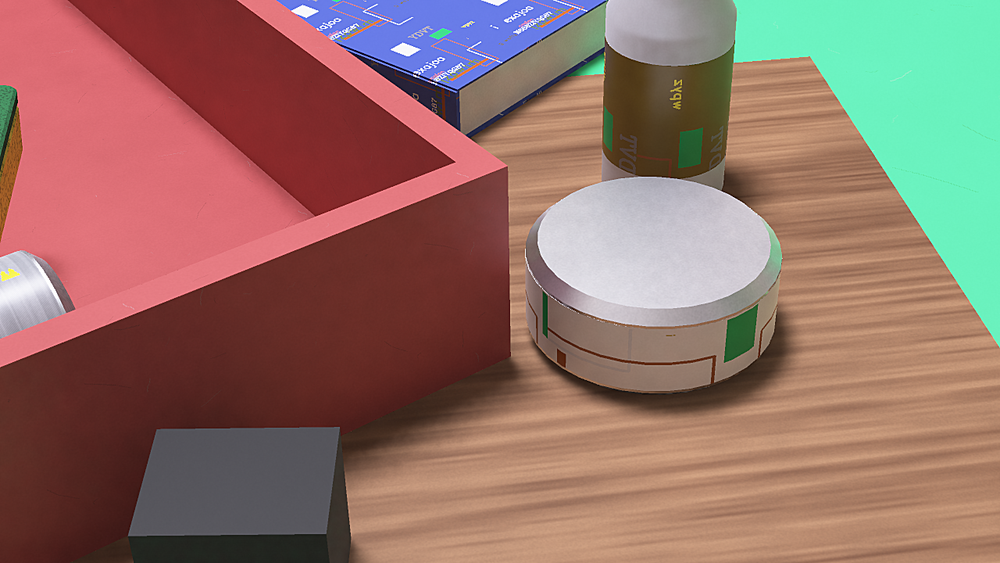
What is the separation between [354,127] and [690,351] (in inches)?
5.47

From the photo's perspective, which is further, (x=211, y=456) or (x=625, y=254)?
(x=625, y=254)

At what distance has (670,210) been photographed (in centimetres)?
52.8

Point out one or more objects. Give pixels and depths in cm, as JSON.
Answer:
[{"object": "block", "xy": [243, 497], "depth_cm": 40.6}]

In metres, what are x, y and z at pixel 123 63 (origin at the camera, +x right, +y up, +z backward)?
(-0.167, 0.096, -0.688)

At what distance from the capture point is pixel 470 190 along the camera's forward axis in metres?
0.472

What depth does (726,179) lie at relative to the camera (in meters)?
0.608

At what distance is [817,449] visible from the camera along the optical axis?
0.482 m

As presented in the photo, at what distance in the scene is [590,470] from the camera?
47.6cm

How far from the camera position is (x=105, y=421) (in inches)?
16.96

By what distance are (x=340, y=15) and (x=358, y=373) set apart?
24.0 centimetres

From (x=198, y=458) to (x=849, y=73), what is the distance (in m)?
0.374

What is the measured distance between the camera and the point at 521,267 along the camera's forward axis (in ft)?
1.846

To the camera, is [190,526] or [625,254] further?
[625,254]

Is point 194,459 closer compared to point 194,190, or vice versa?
point 194,459

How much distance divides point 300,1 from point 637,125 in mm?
191

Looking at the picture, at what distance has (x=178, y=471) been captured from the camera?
0.415 meters

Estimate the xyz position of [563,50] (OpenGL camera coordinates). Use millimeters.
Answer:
(28, 100, -672)
